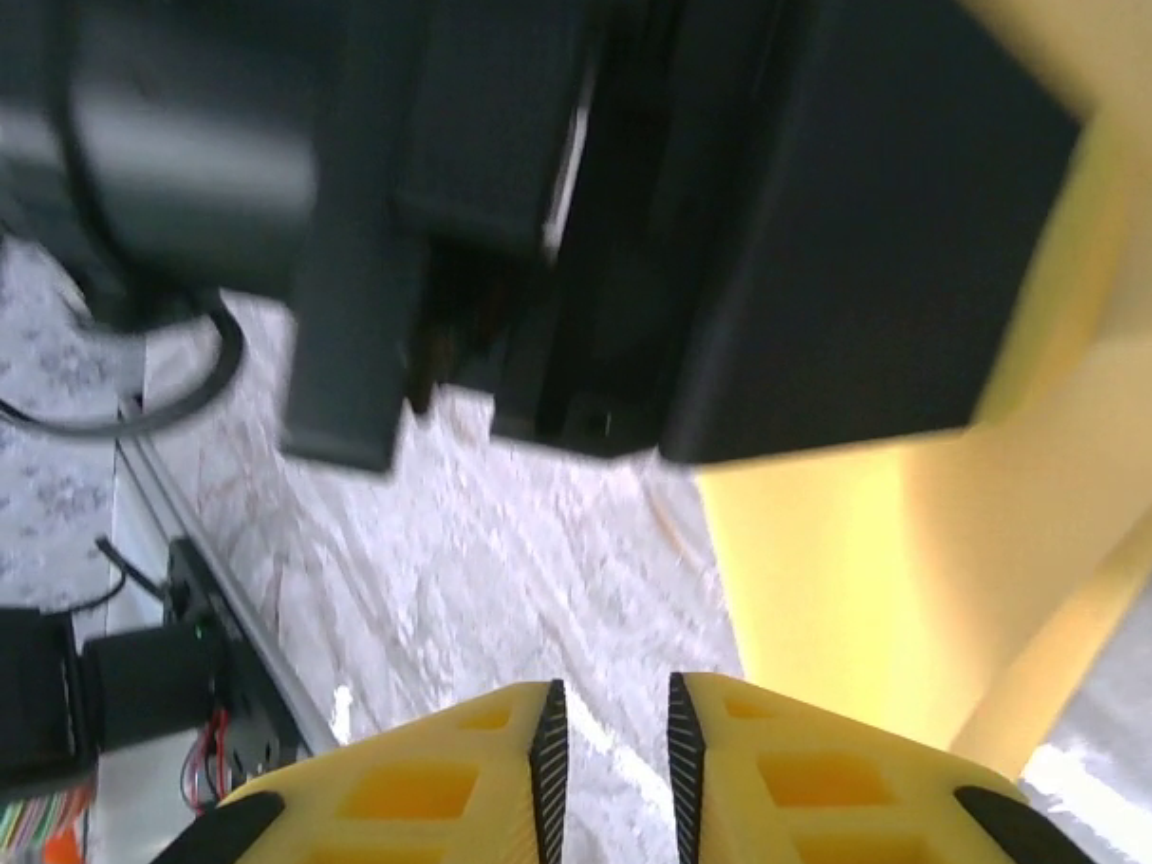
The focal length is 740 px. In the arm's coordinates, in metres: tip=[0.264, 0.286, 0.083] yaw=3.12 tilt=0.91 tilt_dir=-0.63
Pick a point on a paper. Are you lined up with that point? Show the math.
Paper: pixel (891, 561)
Spot straight below the gripper: (881, 616)
Offset right in the picture ≈ 0.003 m
Offset up in the picture ≈ 0.010 m
Picture right, in the arm's axes = (cos(yaw), sin(yaw)) = (cos(3.12), sin(3.12)) = (-1.000, 0.022)
Picture up, in the arm's axes = (-sin(yaw), cos(yaw)) = (-0.022, -1.000)
Move = offset right × picture right + offset up × picture up = 0.003 × (-1.000, 0.022) + 0.010 × (-0.022, -1.000) = (-0.003, -0.010) m
Target = tip + move = (0.264, 0.286) + (-0.003, -0.010) = (0.261, 0.276) m
Distance to move = √((-0.003)² + (-0.010)²) = 0.010 m
Lined up (within 0.02 m)? 0.010 < 0.02, so yes
